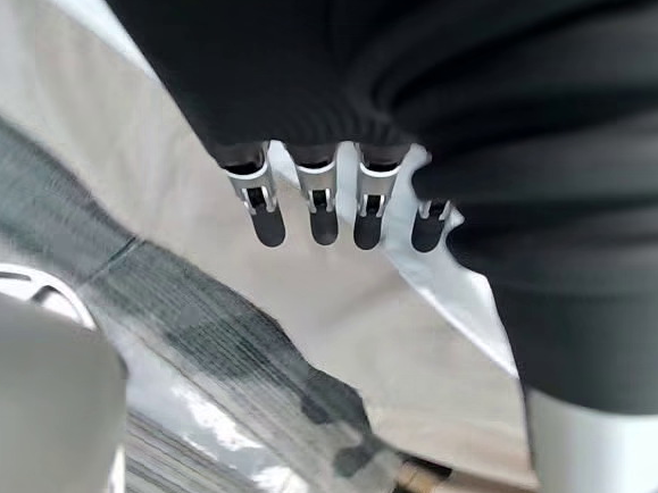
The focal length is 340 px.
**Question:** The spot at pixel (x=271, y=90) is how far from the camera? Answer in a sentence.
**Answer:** The estimated depth of the spot at pixel (x=271, y=90) from the camera is 75 mm.

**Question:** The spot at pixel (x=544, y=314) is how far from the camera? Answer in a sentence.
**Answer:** The estimated depth of the spot at pixel (x=544, y=314) from the camera is 63 mm.

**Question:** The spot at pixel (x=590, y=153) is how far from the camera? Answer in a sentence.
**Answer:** The estimated depth of the spot at pixel (x=590, y=153) from the camera is 49 mm.

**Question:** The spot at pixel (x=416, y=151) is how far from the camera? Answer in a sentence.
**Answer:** The estimated depth of the spot at pixel (x=416, y=151) from the camera is 173 mm.

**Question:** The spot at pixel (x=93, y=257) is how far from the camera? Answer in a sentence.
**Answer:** The estimated depth of the spot at pixel (x=93, y=257) from the camera is 529 mm.

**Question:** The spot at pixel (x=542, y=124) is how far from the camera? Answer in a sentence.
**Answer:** The estimated depth of the spot at pixel (x=542, y=124) from the camera is 52 mm.

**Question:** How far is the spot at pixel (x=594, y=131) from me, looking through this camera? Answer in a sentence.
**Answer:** The estimated depth of the spot at pixel (x=594, y=131) from the camera is 48 mm.

